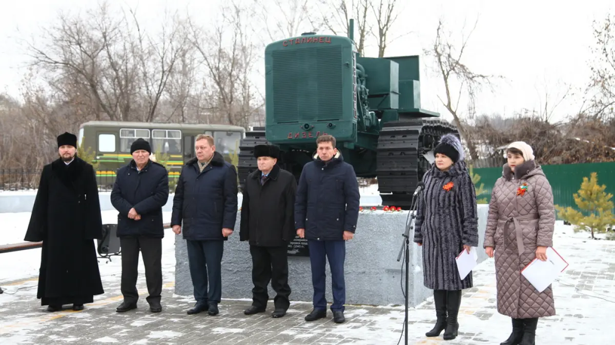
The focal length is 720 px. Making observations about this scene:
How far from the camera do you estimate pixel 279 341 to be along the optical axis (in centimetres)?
611

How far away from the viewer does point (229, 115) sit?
40031mm

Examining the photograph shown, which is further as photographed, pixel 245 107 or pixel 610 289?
pixel 245 107

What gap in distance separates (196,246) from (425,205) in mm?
2586

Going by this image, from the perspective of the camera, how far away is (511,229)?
5.72 meters

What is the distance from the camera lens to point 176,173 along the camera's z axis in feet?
95.9

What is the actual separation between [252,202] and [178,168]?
74.8 feet

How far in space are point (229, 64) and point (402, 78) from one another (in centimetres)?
2851

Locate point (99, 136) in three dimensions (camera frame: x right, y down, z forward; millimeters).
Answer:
(-8502, -1468, 29281)

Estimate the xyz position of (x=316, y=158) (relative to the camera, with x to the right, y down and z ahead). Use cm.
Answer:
(9, -14, 736)

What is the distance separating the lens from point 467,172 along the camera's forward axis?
6.20 meters

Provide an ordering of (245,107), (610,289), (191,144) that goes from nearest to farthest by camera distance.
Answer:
(610,289) < (191,144) < (245,107)

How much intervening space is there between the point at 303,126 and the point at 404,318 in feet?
12.2

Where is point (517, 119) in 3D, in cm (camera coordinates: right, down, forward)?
(944, -240, 3219)

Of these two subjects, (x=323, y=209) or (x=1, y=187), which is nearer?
(x=323, y=209)

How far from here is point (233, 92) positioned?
40.9 metres

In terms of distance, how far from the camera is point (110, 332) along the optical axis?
654 cm

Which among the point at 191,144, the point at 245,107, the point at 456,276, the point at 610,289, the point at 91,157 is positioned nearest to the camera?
the point at 456,276

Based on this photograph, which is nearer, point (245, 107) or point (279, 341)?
point (279, 341)

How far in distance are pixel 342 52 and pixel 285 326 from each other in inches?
177

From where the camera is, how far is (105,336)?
251 inches

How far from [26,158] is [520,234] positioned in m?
41.2

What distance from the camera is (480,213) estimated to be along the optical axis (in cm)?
1148
